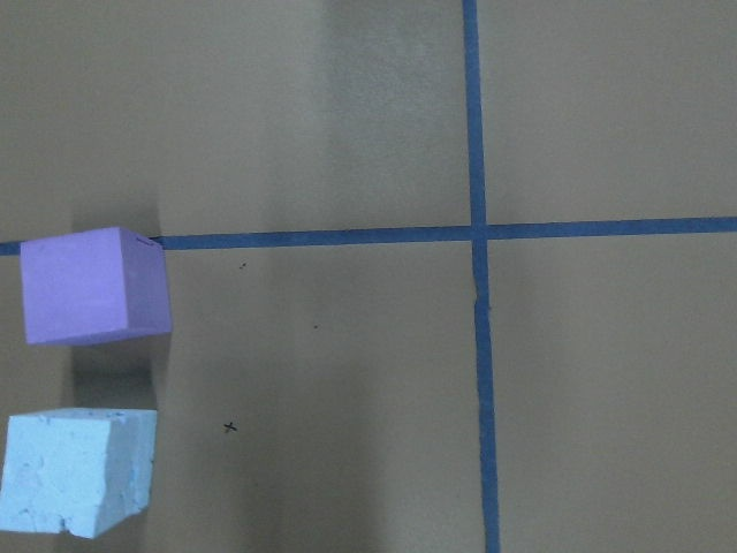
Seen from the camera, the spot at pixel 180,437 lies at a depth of 34.7 centimeters.
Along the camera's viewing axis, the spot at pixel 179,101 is 37.6 centimeters out.
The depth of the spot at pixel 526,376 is 34.3 centimeters.
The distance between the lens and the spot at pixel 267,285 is 35.7 centimeters.
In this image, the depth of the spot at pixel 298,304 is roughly 35.4 centimeters.
